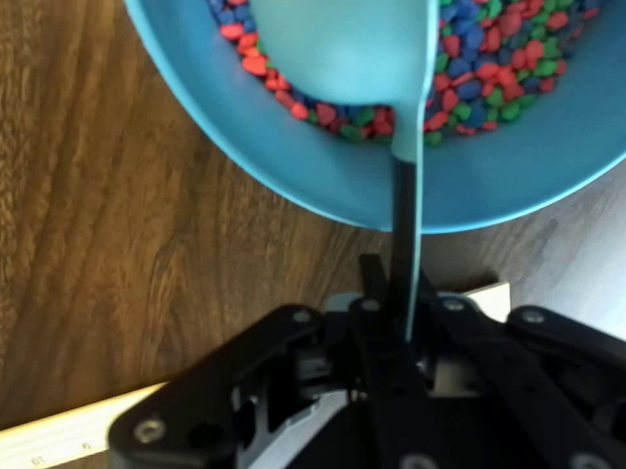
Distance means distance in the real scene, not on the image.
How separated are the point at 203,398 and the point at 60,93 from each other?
0.444ft

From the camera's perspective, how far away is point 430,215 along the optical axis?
6.06 inches

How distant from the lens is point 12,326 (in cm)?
20.7

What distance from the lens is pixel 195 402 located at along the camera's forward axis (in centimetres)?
9.0

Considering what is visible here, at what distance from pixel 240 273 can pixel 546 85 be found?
14.4 centimetres

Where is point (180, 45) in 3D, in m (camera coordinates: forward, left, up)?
(0.121, 0.034, 0.048)

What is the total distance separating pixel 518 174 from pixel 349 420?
0.111 metres

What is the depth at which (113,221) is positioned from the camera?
0.196 m

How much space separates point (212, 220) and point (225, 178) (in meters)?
0.020

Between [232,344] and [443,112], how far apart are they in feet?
0.374

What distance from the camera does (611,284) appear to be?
0.268 meters

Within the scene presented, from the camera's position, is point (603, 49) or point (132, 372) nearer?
point (603, 49)

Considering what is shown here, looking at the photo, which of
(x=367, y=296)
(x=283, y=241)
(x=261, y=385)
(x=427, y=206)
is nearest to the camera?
(x=261, y=385)

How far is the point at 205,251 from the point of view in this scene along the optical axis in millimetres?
211

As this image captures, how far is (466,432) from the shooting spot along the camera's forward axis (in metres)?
0.087

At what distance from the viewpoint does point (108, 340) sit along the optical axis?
22.0cm

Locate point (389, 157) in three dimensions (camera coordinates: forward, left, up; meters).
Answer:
(0.169, -0.027, 0.027)

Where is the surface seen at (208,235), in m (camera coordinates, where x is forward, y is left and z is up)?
(0.208, 0.046, 0.000)

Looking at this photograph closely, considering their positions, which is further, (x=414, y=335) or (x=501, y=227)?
(x=501, y=227)

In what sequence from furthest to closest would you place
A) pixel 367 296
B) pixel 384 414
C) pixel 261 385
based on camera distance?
pixel 367 296
pixel 261 385
pixel 384 414

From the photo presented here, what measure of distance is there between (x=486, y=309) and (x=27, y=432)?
0.781 feet

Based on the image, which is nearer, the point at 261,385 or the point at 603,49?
the point at 261,385

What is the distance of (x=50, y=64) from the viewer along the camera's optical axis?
0.166 meters
